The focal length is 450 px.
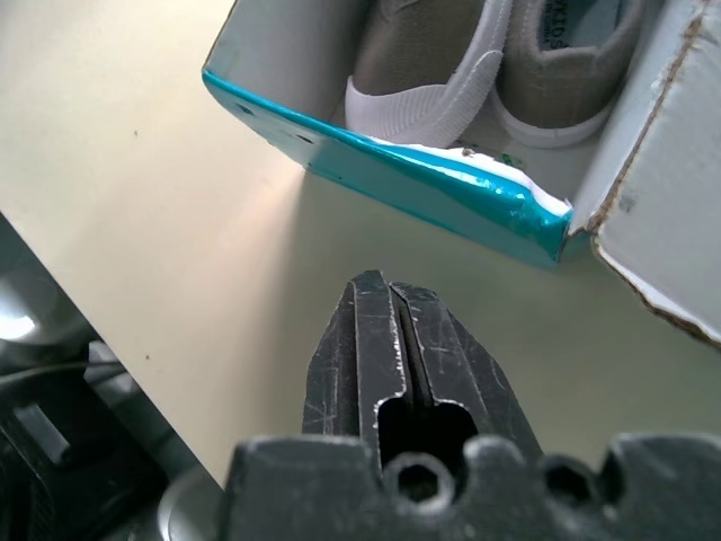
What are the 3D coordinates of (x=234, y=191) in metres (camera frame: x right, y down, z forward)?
(-0.064, -0.042, 0.237)

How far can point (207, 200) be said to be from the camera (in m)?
0.240

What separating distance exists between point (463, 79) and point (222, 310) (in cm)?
15.4

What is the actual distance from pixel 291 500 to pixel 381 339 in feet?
0.097

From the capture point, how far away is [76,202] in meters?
0.265

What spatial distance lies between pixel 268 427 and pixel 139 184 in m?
0.156

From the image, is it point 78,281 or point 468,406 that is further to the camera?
point 78,281

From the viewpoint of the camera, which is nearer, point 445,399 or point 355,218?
point 445,399

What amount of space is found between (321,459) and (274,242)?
0.187 m

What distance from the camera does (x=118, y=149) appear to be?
26.4cm

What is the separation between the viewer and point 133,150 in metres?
0.261

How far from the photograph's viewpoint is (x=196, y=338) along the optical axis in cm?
22.6

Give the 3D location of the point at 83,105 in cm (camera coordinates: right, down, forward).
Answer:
(-17.2, -10.5, 27.9)

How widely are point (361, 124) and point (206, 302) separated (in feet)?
0.386

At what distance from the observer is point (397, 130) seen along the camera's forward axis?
0.604 ft

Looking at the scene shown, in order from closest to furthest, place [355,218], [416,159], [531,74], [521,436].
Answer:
1. [521,436]
2. [416,159]
3. [531,74]
4. [355,218]

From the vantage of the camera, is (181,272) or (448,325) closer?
(448,325)

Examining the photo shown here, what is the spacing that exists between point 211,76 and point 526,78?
11.3 centimetres

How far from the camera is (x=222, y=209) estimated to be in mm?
237

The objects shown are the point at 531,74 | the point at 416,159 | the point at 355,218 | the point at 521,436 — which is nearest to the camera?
the point at 521,436

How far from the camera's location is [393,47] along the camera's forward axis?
181mm

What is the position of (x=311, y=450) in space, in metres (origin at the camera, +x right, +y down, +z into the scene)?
(-0.005, 0.019, 0.047)

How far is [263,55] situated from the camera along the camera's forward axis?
163mm
